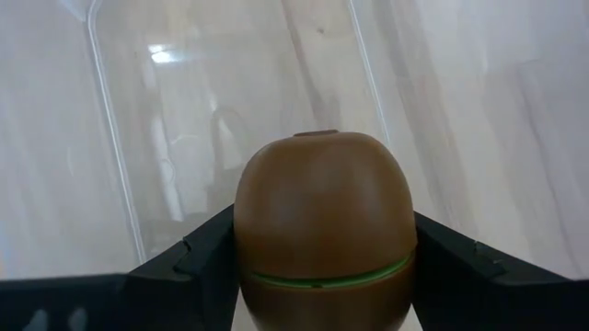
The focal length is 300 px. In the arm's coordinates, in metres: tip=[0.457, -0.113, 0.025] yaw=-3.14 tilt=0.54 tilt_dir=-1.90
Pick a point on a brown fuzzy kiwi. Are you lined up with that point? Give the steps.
Brown fuzzy kiwi: at (321, 221)
Where the gripper would land: (324, 220)
Offset right in the picture: about -0.012 m
Offset up in the picture: about 0.001 m
Picture right, in the arm's axes = (cos(yaw), sin(yaw)) = (cos(-3.14), sin(-3.14)) = (-1.000, -0.002)
Picture up, in the arm's axes = (-sin(yaw), cos(yaw)) = (0.002, -1.000)
Move = offset right * picture right + offset up * picture up = -0.012 * (-1.000, -0.002) + 0.001 * (0.002, -1.000) = (0.012, -0.001) m
New position = tip + move = (0.457, -0.113) + (0.012, -0.001) = (0.469, -0.114) m
Distance to move = sqrt(0.012^2 + (-0.001)^2) = 0.012 m
Lined up (within 0.02 m)? 0.012 < 0.02, so yes
